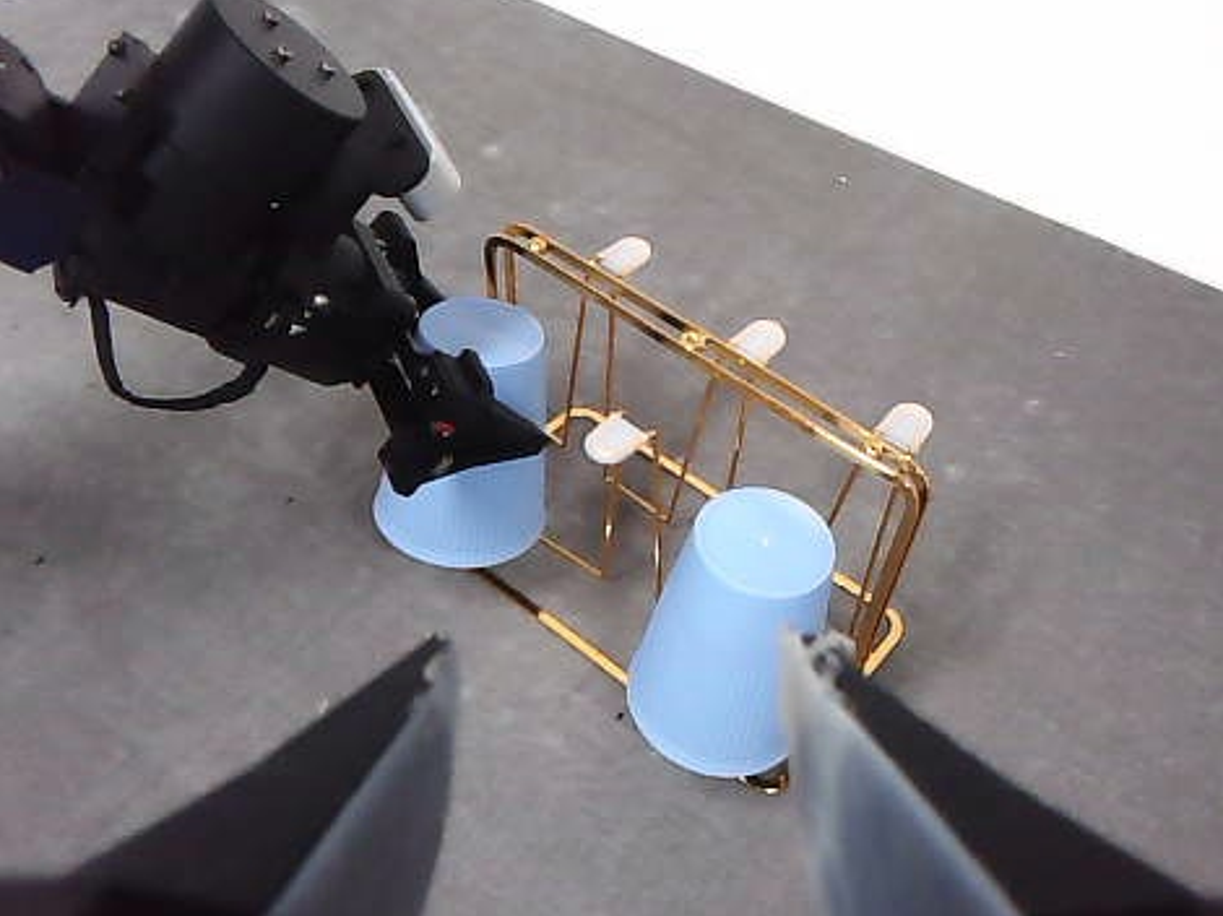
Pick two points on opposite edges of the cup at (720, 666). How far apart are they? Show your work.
Actual span ≈ 12.4 cm
Opposite edges: (691, 768), (773, 491)
Span in the image = sqrt((773 - 691)^2 + (768 - 491)^2) = 289 px
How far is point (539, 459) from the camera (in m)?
0.547
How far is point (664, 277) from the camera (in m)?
0.769
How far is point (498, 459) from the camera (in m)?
0.502
